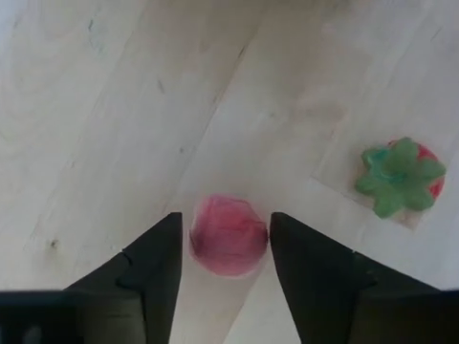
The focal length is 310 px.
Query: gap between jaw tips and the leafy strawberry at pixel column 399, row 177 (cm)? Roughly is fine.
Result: 6 cm
